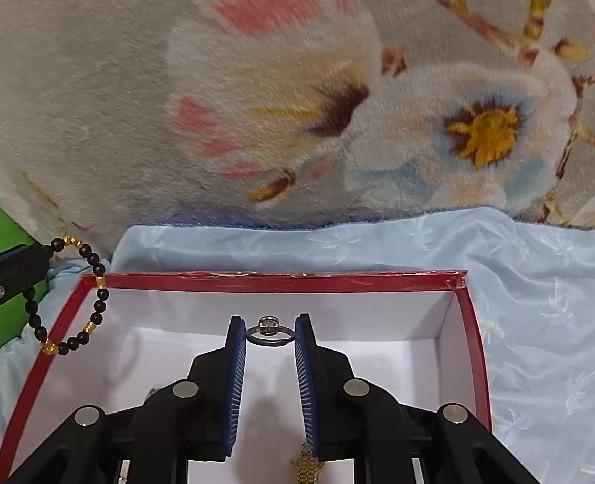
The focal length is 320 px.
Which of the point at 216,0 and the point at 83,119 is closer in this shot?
the point at 216,0

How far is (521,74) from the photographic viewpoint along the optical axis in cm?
16.9

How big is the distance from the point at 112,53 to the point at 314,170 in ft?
0.646

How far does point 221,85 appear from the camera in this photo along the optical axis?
215 mm

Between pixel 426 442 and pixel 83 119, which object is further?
pixel 83 119

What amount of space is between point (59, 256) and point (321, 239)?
41.3cm

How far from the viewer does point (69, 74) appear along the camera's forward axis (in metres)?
0.201

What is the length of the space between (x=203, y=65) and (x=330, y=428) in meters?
0.229

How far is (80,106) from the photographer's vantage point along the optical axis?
22.9 cm

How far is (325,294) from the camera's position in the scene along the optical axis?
222 millimetres

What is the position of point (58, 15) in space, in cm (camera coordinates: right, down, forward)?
(-18.0, -18.0, 15.4)

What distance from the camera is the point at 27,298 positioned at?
120 mm

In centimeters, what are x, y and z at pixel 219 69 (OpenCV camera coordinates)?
(-5.3, -12.3, 20.4)

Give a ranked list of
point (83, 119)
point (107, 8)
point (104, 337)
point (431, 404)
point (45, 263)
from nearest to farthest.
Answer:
1. point (45, 263)
2. point (107, 8)
3. point (431, 404)
4. point (83, 119)
5. point (104, 337)

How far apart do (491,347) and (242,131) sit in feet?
0.902

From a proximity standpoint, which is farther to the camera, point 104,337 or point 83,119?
point 104,337

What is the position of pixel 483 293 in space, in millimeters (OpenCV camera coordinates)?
(168, 45, 256)

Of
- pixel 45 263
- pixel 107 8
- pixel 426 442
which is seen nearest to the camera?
pixel 426 442

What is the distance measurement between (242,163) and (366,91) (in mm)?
124

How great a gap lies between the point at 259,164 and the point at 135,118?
11.9 centimetres

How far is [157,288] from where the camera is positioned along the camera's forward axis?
0.249m

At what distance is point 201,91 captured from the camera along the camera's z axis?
0.220m

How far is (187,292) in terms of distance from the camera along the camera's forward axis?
0.244 meters
